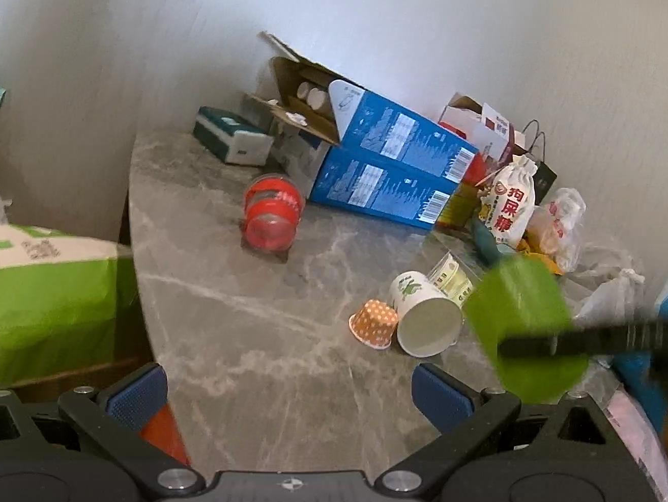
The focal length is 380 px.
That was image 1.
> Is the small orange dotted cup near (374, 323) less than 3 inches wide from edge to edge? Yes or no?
yes
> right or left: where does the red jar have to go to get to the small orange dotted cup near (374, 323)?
right
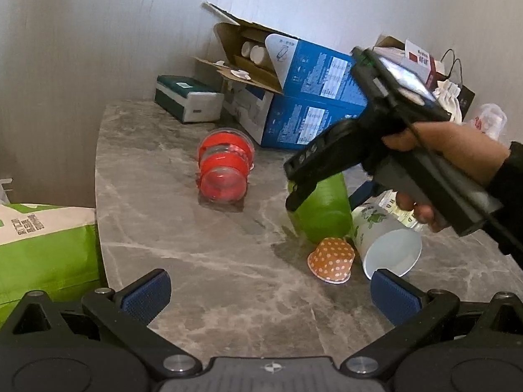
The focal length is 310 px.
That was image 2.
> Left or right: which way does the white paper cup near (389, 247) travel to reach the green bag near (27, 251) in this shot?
left
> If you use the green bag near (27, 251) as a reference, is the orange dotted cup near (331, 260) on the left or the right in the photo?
right
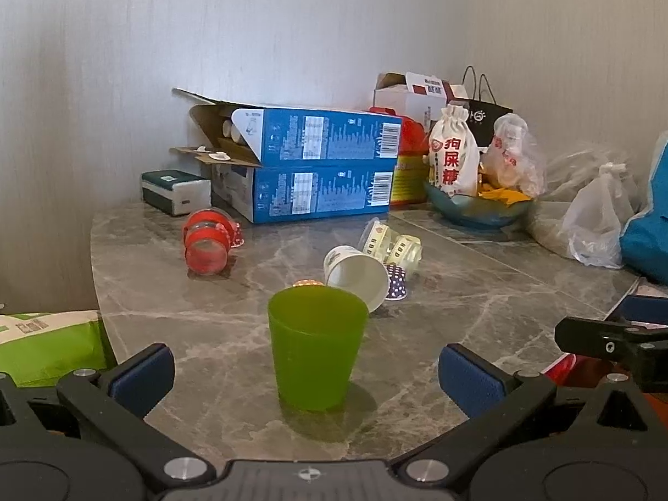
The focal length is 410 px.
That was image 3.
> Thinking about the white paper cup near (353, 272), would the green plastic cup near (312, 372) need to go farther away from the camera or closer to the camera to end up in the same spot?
farther
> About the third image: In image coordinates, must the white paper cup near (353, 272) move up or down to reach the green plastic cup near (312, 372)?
down
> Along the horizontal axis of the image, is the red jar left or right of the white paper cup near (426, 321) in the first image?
left
